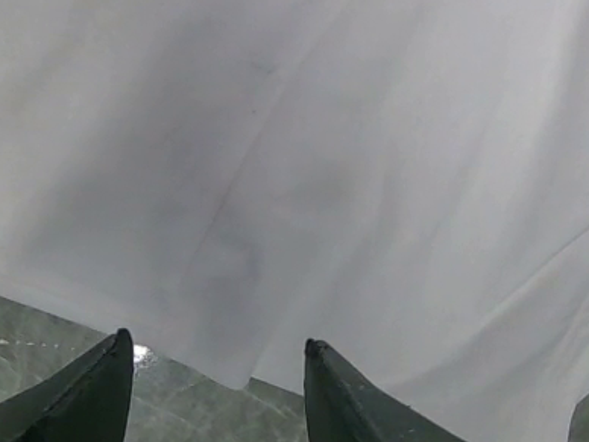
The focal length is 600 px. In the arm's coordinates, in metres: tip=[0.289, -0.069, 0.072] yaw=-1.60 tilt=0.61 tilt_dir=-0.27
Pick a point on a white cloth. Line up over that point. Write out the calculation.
White cloth: pixel (419, 140)
Spot straight below the gripper: (195, 279)
Error right in the image ≈ 0.079 m
Error up in the image ≈ 0.048 m
Image right, in the arm's axes = (cos(yaw), sin(yaw)) = (cos(-1.60), sin(-1.60)) = (-0.029, -1.000)
Image up, in the arm's axes = (-sin(yaw), cos(yaw)) = (1.000, -0.029)
Move = error right × image right + error up × image up = 0.079 × (-0.029, -1.000) + 0.048 × (1.000, -0.029) = (0.046, -0.080) m
Goal = tip + move = (0.289, -0.069) + (0.046, -0.080) = (0.335, -0.149) m
Length of the move = √(0.046² + (-0.080)²) = 0.092 m
Lined up before the move (within 0.02 m)? 0.092 ≥ 0.02, so no
